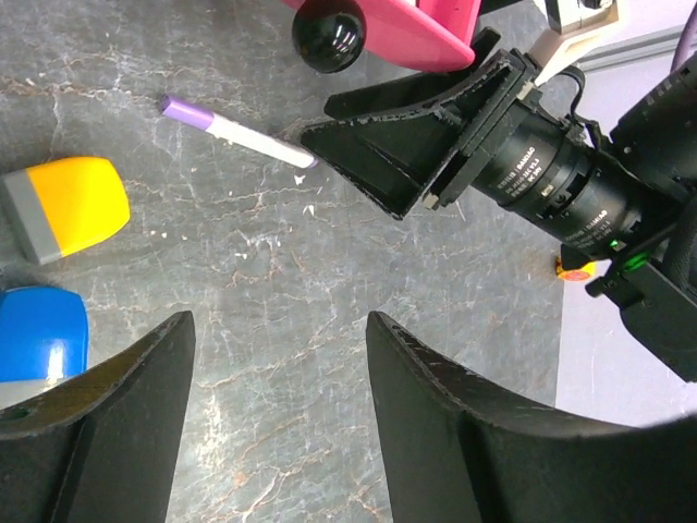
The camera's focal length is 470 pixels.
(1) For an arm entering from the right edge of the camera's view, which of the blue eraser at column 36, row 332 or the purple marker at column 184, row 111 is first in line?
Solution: The purple marker.
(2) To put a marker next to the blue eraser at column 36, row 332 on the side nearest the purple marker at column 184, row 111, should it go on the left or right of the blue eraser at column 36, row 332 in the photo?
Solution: Right.
